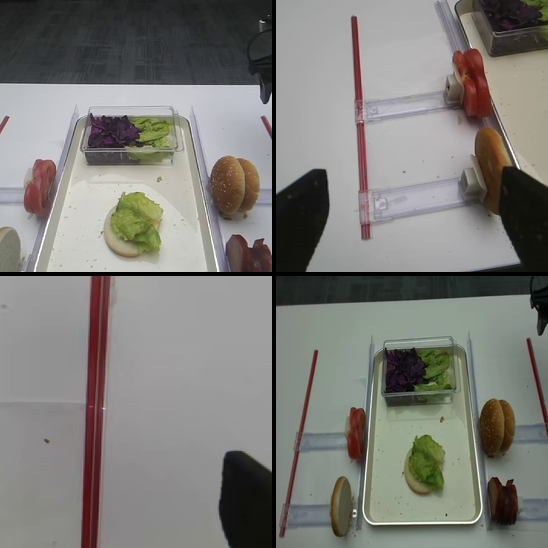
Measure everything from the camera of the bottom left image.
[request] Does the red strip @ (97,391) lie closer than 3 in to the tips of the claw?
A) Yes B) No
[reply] B) No
